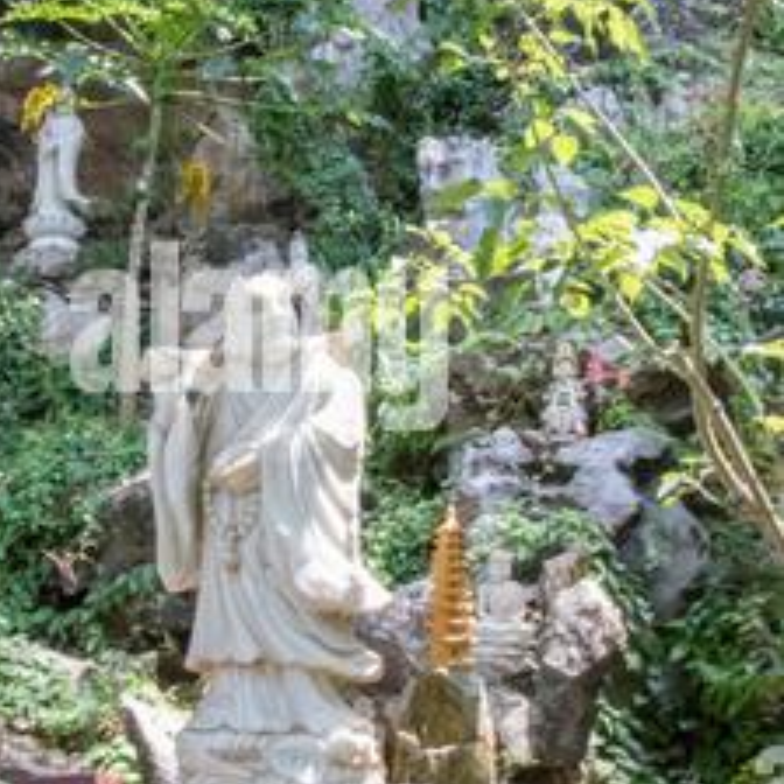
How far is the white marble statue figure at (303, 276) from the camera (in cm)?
667.6
